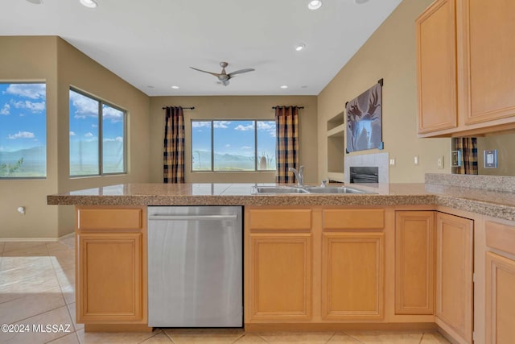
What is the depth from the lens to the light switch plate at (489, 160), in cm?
172.8
